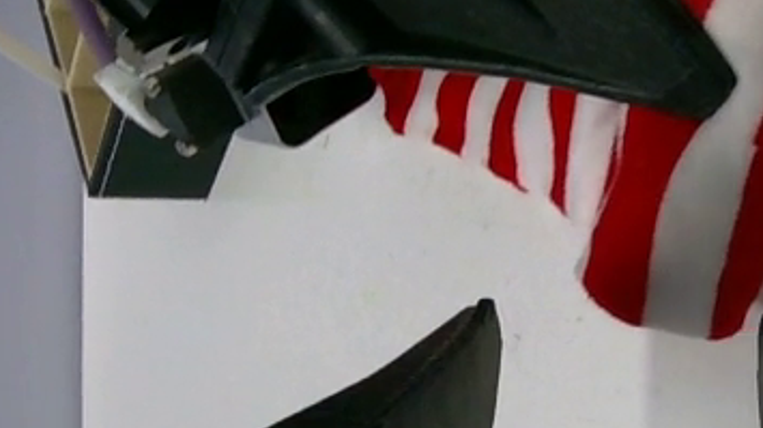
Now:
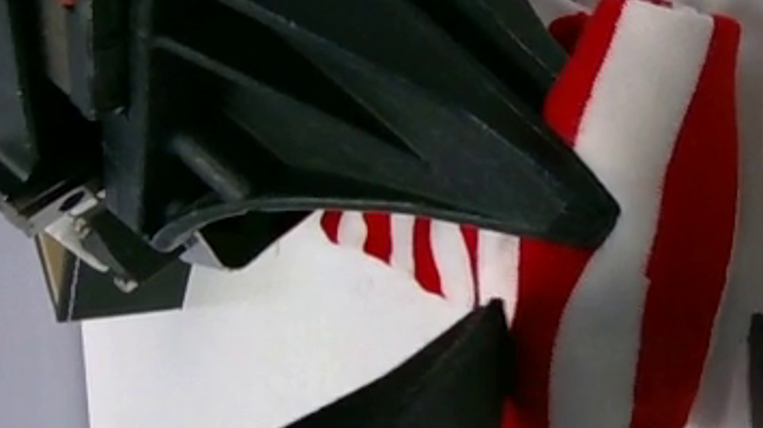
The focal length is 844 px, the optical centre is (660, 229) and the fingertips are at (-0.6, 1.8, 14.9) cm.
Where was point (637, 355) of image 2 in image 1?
[735, 216]
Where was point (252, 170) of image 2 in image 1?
[369, 30]
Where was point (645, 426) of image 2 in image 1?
[731, 285]
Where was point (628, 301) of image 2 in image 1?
[734, 166]
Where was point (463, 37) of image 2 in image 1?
out of view
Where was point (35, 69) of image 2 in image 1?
out of view
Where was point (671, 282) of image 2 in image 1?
out of view
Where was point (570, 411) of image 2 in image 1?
[670, 260]
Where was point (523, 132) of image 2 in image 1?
[659, 1]
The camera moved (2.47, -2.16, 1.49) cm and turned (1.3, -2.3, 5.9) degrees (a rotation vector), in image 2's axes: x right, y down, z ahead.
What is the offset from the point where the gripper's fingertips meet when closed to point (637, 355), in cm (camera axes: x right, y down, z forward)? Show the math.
Match in image 1: (735, 216)
Lens distortion: small
With the camera's turn undone = (735, 216) rotated by (-1.3, 2.3, -5.9) degrees = (768, 226)
Parallax in x = 768 − 637 = 131 px
Pixels from centre = 768 − 660 = 108 px
Depth = (focal length × move right − pixels from centre × move ahead) / parallax = (844 × 2.47 − 108 × 1.49) / 131 = (2084.68 − 160.92) / 131 = 1923.76 / 131 = 14.7 cm
Right of the camera = (x − centre x) × depth / focal length = (637 − 660) × 14.7 / 844 = -0.4 cm
Down from the camera = (y − centre y) × depth / focal length = (355 − 229) × 14.7 / 844 = 2.2 cm
Offset = (right, down, depth) − fingertips = (-0.4, 2.2, 14.7) − (-0.6, 1.8, 14.9) = (0.2, 0.4, -0.2) cm
Between the fingers? yes
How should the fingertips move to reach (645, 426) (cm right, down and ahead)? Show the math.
Match in image 1: (731, 285)
Lens distortion: small
With the camera's turn undone = (731, 285) rotated by (-1.3, 2.3, -5.9) degrees = (772, 295)
Parallax in y = 295 − 426 = -131 px
Pixels from centre = 295 − 229 = 66 px
Depth = (focal length × move down − pixels from centre × move ahead) / parallax = (844 × (-2.16) − 66 × 1.49) / (-131) = (-1823.04 − 98.34) / (-131) = -1921.38 / (-131) = 14.7 cm
Right of the camera = (x − centre x) × depth / focal length = (645 − 660) × 14.7 / 844 = -0.3 cm
Down from the camera = (y − centre y) × depth / focal length = (426 − 229) × 14.7 / 844 = 3.4 cm
Offset = (right, down, depth) − fingertips = (-0.3, 3.4, 14.7) − (-0.6, 1.8, 14.9) = (0.3, 1.6, -0.2) cm
Between the fingers? yes
